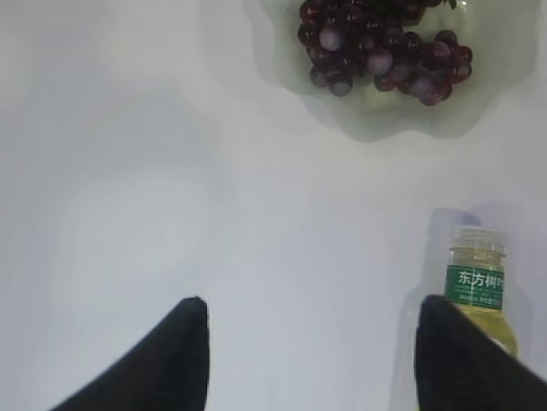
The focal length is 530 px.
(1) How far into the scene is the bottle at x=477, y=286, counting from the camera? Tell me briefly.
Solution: The depth is 37.8 centimeters.
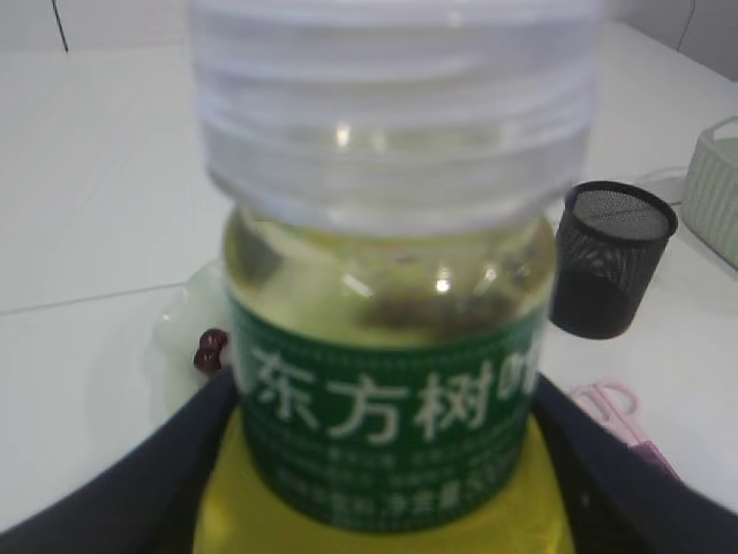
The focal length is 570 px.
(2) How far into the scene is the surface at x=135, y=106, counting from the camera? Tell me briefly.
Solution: The depth is 77.5 centimeters.
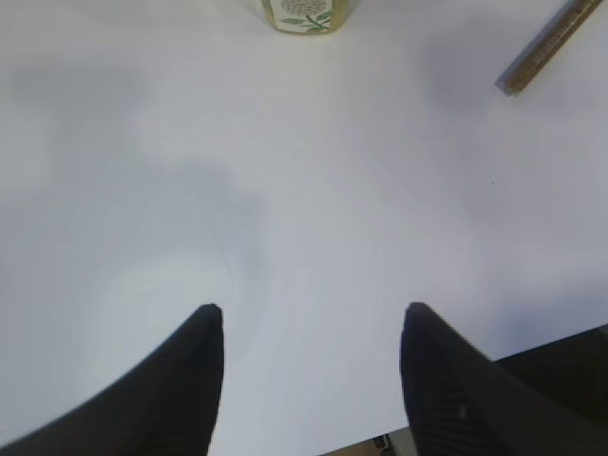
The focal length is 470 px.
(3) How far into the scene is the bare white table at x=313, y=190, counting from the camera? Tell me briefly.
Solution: The depth is 34.3 centimeters.
